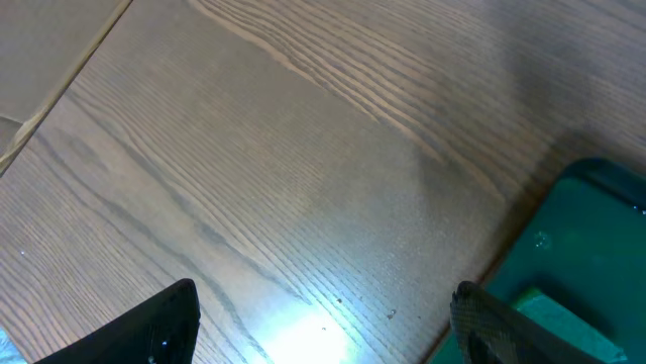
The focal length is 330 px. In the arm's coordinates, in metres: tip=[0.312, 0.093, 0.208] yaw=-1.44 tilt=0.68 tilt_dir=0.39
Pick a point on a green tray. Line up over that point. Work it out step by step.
Green tray: pixel (590, 222)
Going straight down, the gripper lands at: (371, 265)
Error right in the picture ≈ 0.181 m
Error up in the picture ≈ 0.038 m
Picture right, in the arm's axes = (cos(yaw), sin(yaw)) = (cos(-1.44), sin(-1.44)) = (0.130, -0.991)
Picture up, in the arm's axes = (-sin(yaw), cos(yaw)) = (0.991, 0.130)
Move = error right × picture right + error up × picture up = 0.181 × (0.130, -0.991) + 0.038 × (0.991, 0.130) = (0.061, -0.174) m
Target = tip + move = (0.312, 0.093) + (0.061, -0.174) = (0.373, -0.081) m
Distance to move = √(0.061² + (-0.174)²) = 0.184 m
Lined up before moving (within 0.02 m)? 0.184 ≥ 0.02, so no
